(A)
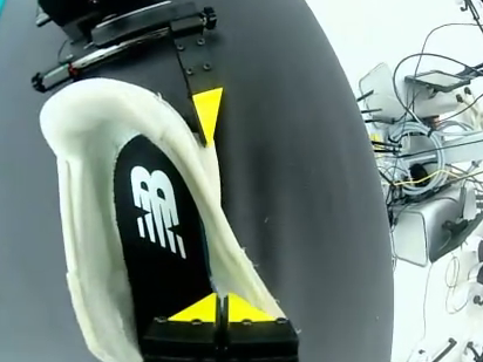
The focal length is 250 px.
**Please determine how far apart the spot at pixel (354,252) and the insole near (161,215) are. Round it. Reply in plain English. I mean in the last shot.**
Around 16 cm, point to point.

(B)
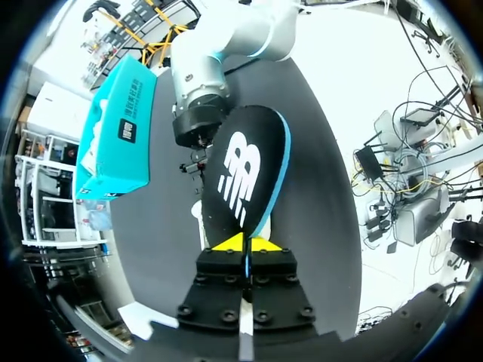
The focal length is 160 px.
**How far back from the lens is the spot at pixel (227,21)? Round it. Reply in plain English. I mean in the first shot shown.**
The camera is 20 cm from the spot at pixel (227,21).

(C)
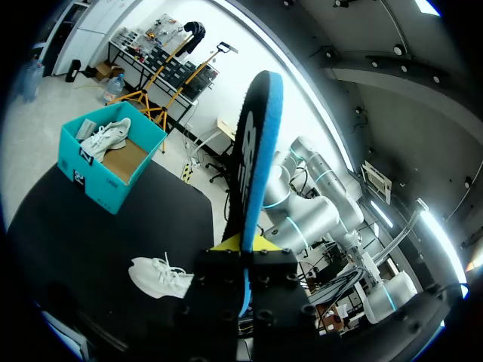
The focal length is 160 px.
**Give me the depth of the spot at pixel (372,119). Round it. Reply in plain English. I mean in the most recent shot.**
303 cm.

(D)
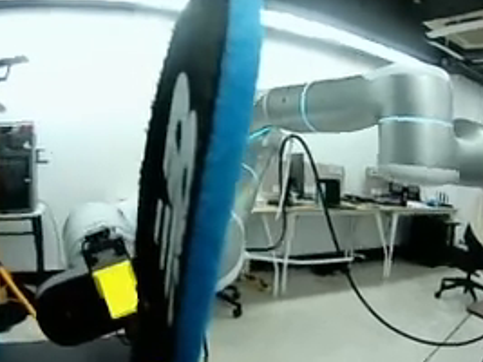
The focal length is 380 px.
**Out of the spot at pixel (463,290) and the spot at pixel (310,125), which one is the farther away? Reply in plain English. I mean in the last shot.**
The spot at pixel (463,290).

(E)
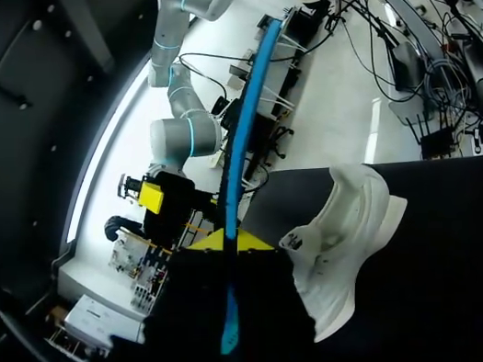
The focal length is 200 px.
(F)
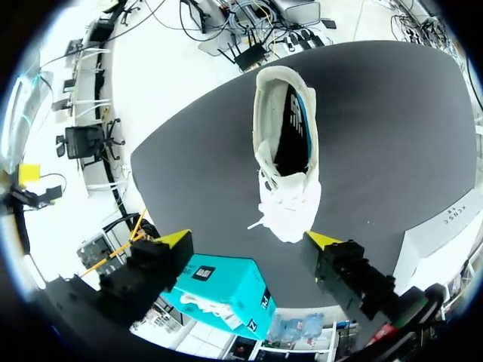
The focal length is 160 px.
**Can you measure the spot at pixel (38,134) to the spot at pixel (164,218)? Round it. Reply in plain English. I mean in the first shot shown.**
Around 17 cm, point to point.

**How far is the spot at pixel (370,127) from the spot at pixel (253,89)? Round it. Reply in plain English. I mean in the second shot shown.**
approx 95 cm

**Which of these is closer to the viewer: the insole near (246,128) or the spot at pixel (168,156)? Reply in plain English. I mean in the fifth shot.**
The nearer one is the insole near (246,128).

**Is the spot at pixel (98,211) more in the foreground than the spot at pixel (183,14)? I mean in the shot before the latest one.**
no

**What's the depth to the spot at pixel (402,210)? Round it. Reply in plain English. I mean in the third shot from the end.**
The camera is 410 cm from the spot at pixel (402,210).

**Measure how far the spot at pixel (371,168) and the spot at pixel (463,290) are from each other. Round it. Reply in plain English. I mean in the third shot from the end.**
182 cm

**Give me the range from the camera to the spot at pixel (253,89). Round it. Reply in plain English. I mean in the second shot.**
About 29 cm from the camera.

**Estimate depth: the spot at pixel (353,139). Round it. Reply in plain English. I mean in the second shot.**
78 cm, roughly.

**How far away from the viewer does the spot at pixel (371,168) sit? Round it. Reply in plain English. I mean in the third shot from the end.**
It's roughly 454 cm from the lens.

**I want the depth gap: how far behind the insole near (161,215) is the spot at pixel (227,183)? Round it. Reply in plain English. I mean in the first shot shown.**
5 cm farther.

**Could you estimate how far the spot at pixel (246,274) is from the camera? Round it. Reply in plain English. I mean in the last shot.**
33 cm, roughly.

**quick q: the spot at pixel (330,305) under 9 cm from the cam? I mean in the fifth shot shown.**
no

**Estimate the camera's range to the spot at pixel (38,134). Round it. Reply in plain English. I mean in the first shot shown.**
Roughly 17 cm from the viewpoint.

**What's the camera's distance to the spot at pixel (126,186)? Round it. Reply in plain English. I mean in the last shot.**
Its depth is about 209 cm.

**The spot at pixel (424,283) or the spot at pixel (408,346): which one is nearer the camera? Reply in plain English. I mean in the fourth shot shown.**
The nearer one is the spot at pixel (408,346).

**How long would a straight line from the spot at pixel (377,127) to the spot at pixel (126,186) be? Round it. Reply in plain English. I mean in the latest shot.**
I get 290 cm.

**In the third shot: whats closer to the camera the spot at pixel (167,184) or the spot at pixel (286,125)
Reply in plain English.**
Pretty sure it's the spot at pixel (167,184).

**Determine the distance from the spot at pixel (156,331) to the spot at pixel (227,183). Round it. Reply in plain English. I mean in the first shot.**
13 cm

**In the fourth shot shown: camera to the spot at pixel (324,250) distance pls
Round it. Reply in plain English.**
421 cm, roughly.

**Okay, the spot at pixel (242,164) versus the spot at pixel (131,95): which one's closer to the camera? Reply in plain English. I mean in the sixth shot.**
the spot at pixel (242,164)

